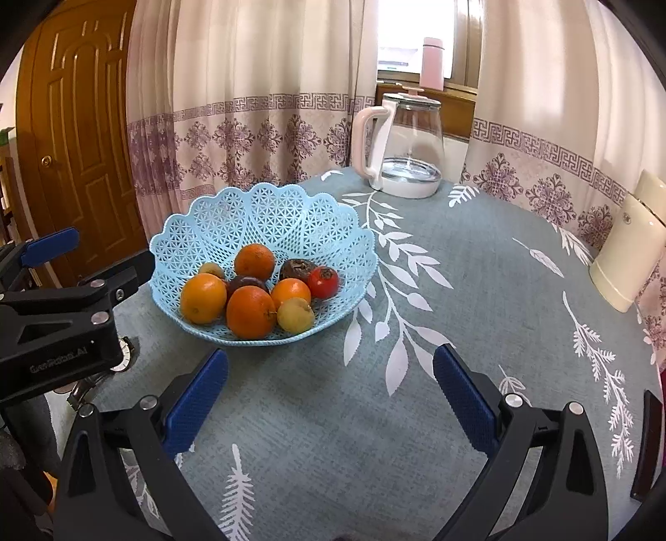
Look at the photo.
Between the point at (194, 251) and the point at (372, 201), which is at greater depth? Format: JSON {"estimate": "point at (372, 201)"}
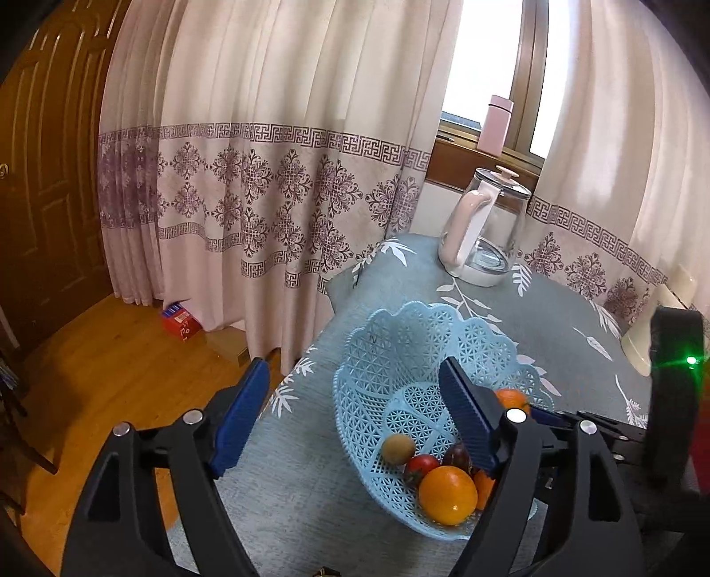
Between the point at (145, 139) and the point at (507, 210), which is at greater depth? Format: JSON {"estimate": "point at (145, 139)"}
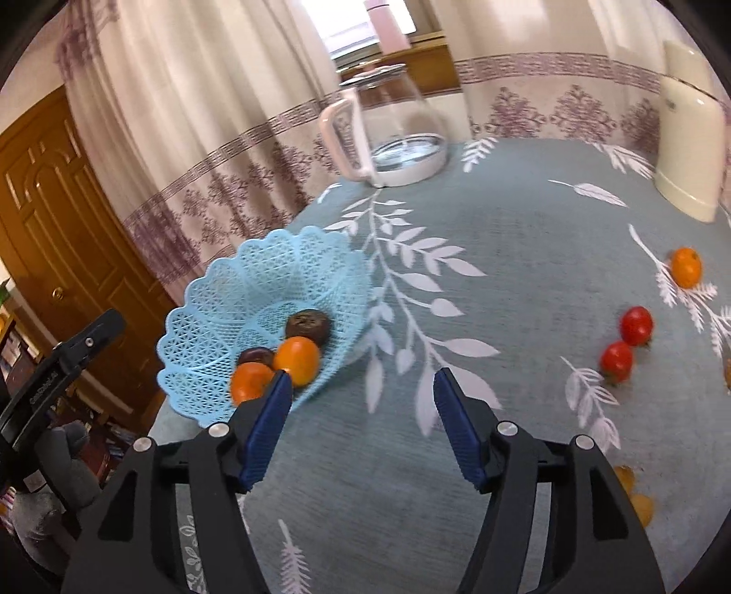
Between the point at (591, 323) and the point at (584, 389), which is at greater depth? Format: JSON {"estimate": "point at (591, 323)"}
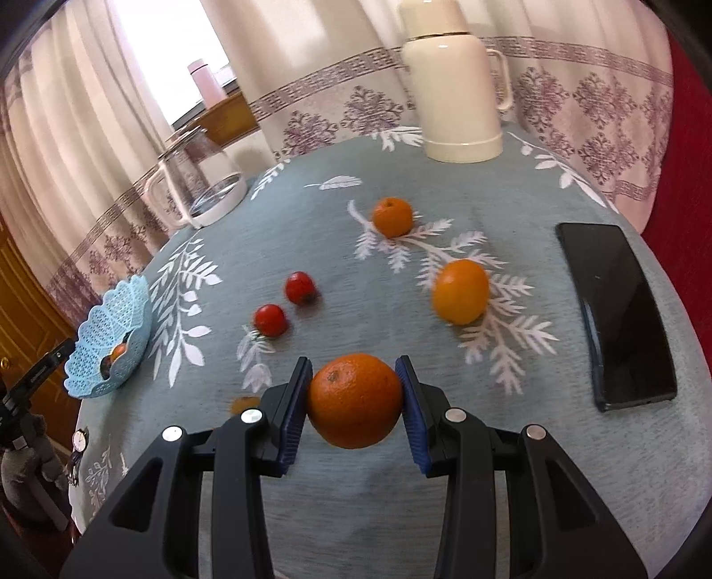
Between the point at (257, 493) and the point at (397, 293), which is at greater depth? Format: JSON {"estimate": "point at (397, 293)"}
